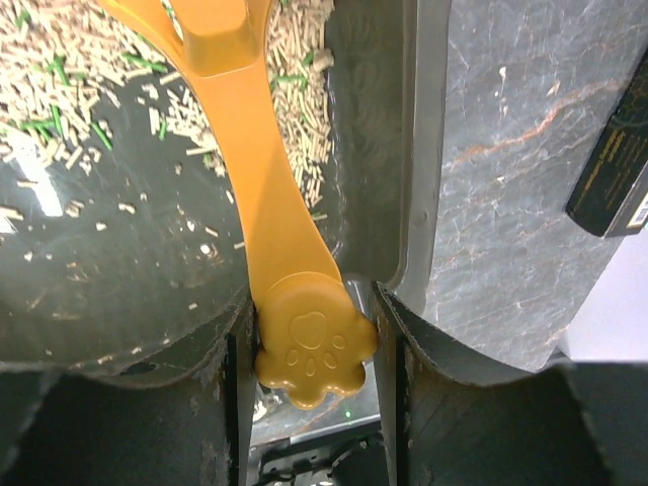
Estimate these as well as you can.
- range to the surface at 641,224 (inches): 12.2
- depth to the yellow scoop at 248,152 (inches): 4.6
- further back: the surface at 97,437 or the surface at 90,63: surface at 90,63
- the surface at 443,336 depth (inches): 3.7
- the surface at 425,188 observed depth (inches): 5.8
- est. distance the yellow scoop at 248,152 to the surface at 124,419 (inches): 3.3
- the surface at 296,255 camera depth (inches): 4.8
